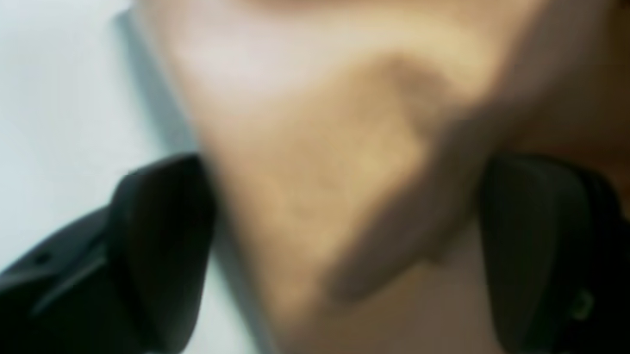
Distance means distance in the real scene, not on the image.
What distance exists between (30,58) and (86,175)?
0.03 meters

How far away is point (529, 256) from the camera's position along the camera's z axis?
0.07 m

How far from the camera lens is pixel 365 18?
0.329ft

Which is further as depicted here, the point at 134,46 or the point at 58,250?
the point at 134,46

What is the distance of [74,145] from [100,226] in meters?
0.04

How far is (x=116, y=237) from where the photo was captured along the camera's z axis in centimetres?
7.4

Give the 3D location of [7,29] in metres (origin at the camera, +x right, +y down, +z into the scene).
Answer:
(-0.071, -0.034, 0.119)

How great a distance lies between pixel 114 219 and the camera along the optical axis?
0.07m

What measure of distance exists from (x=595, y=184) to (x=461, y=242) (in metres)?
0.04

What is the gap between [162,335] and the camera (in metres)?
0.08

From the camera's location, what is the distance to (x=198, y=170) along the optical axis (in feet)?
0.31

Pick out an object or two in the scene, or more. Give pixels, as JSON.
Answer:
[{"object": "T-shirt", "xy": [349, 158]}]

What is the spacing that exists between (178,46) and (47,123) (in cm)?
4.1

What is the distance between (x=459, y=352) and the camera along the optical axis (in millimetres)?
96

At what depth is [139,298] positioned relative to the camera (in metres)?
0.08

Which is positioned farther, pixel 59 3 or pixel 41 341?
pixel 59 3

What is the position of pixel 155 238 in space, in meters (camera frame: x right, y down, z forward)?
(-0.027, 0.011, 0.081)

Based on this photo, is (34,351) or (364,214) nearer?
(34,351)
